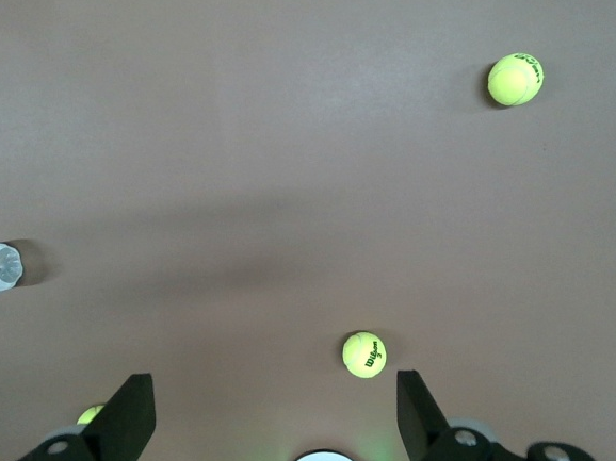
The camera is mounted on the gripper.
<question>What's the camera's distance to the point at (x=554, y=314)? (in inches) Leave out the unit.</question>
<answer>26.5</answer>
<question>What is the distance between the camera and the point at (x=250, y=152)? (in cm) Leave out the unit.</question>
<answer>61.2</answer>
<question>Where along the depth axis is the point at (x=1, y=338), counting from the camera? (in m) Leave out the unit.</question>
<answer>0.687</answer>
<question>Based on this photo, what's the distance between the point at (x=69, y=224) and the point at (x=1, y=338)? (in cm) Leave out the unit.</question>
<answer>24.6</answer>
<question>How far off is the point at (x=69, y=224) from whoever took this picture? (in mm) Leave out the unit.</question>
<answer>640</answer>
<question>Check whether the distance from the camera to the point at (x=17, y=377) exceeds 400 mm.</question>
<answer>yes</answer>
